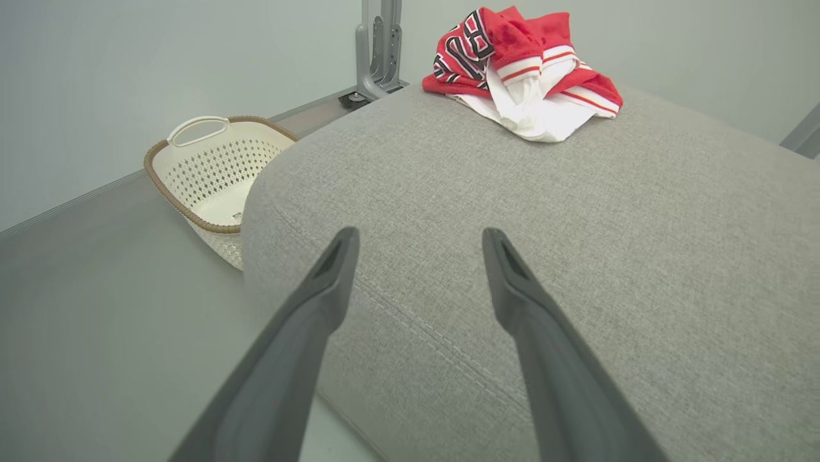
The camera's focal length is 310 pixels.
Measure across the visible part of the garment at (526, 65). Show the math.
Actual size ≈ 19.0 cm
Endpoints: (452, 29), (617, 110)
Size in pixels = sqrt((617 - 452)^2 + (110 - 29)^2) = 184 px
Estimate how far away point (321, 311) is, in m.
0.074
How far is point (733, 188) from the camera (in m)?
0.250
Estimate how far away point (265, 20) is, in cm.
64.2
